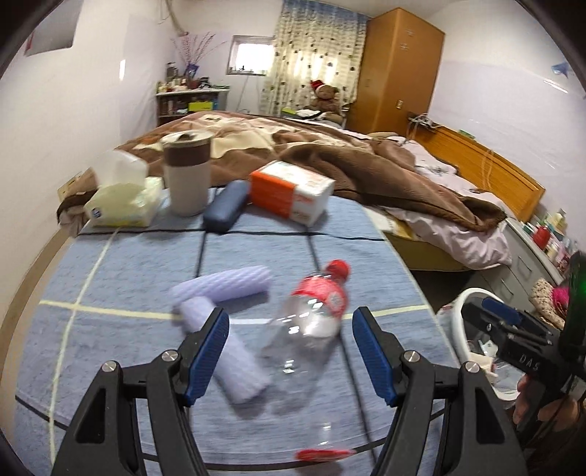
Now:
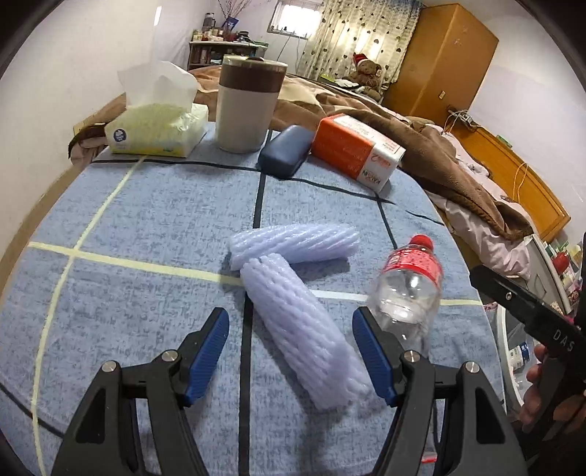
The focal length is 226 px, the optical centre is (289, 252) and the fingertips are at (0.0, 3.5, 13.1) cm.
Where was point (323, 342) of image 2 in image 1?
[234, 357]
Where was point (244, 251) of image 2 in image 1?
[180, 297]
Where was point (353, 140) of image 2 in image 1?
[278, 186]
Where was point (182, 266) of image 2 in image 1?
[147, 310]
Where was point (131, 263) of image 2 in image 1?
[114, 311]
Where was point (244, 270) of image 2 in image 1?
[182, 310]
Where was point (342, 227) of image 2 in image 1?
[257, 268]
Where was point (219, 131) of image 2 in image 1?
[172, 199]
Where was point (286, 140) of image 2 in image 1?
[224, 198]
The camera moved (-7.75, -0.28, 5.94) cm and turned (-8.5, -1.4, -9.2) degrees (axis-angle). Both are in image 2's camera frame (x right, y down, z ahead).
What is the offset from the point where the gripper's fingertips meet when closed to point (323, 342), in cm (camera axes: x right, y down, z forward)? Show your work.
Match in image 1: (234, 357)
Lens distortion: too large to triangulate
Depth ≈ 12.2 cm
Right of the camera ≈ 2.0 cm
Down from the camera ≈ 5.2 cm
From the fingertips = (right, down, depth) - fingertips = (2.0, 5.2, 12.2) - (0.0, 3.5, 13.1) = (2.0, 1.7, -0.9) cm
Between the fingers? maybe
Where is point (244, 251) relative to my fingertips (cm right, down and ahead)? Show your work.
Match in image 1: (180, 297)
Lens distortion: too large to triangulate
Depth ≈ 15.4 cm
Right of the camera = (x - centre x) · depth / focal length = (244 - 289) · 15.4 / 226 = -3.1 cm
Down from the camera = (y - centre y) · depth / focal length = (251 - 252) · 15.4 / 226 = -0.1 cm
From the fingertips = (right, down, depth) - fingertips = (-3.1, -0.1, 15.4) - (0.0, 3.5, 13.1) = (-3.1, -3.6, 2.3) cm
Between the fingers? no
